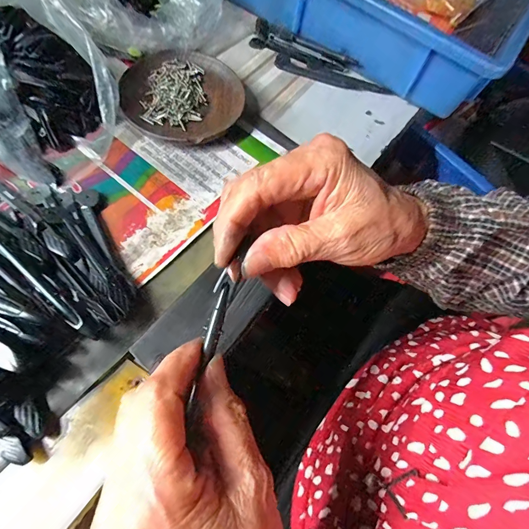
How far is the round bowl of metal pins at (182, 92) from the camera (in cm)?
32.6
